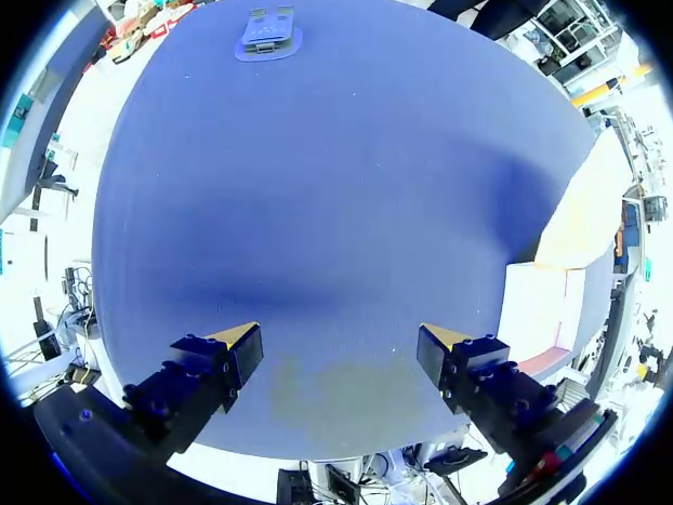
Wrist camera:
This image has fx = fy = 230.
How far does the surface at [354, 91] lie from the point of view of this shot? about 192 millimeters
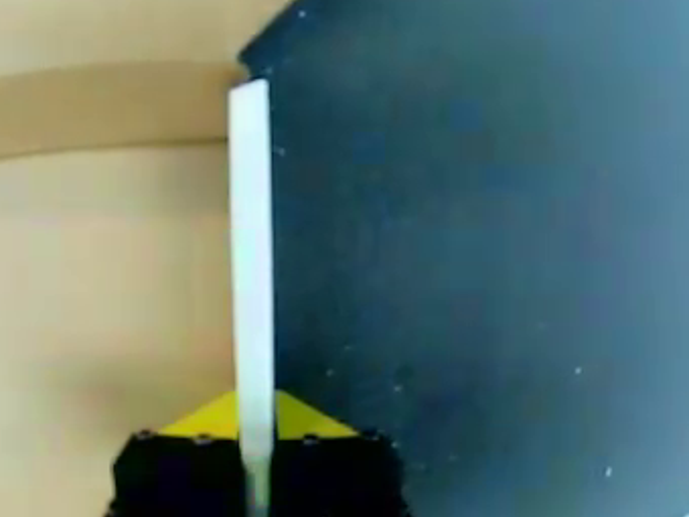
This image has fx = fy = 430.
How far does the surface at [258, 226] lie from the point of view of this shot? about 68 millimeters
